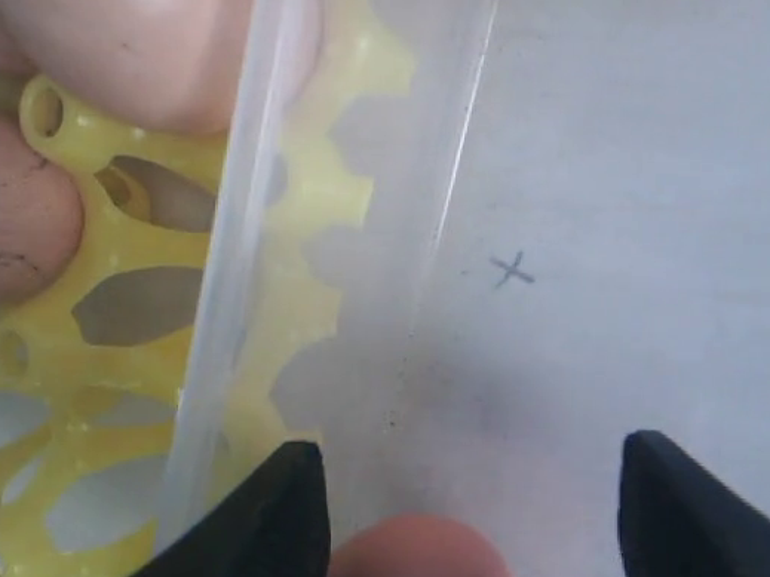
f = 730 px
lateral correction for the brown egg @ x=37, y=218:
left
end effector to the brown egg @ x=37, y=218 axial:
41 millimeters
